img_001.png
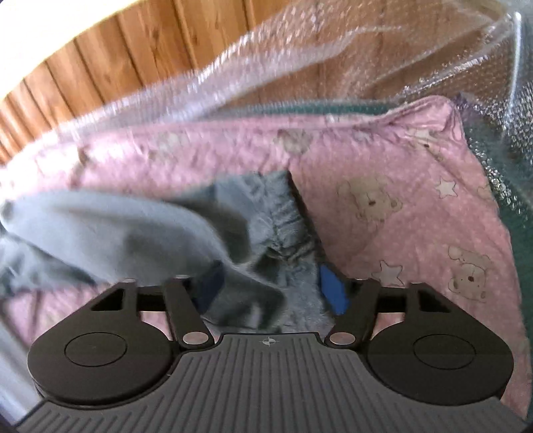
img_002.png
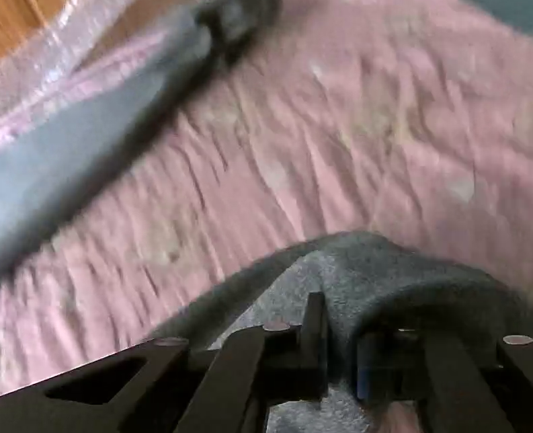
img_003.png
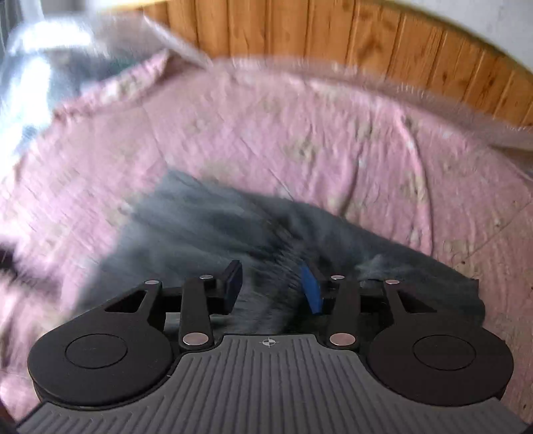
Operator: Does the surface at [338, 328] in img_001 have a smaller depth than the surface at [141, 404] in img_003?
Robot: No.
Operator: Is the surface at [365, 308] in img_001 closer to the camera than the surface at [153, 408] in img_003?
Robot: No.
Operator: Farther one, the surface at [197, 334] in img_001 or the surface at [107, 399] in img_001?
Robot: The surface at [197, 334] in img_001.
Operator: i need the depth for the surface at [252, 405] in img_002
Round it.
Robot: Roughly 8 centimetres.
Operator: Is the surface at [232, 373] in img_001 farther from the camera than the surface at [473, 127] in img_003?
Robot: No.
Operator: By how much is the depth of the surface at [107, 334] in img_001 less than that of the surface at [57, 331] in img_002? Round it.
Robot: 27 centimetres.
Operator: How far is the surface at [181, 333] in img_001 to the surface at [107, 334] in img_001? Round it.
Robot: Roughly 2 centimetres.
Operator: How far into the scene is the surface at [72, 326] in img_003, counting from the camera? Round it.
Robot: Roughly 6 centimetres.
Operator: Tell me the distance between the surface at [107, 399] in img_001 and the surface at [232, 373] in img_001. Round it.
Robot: Roughly 3 centimetres.
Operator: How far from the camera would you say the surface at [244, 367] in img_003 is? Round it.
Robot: Roughly 5 centimetres.
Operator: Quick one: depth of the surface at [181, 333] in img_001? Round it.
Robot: Roughly 6 centimetres.
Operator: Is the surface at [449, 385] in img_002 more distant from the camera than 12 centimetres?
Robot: No.
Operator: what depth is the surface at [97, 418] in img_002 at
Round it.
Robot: Roughly 7 centimetres.
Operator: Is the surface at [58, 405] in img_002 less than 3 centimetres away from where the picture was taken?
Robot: No.
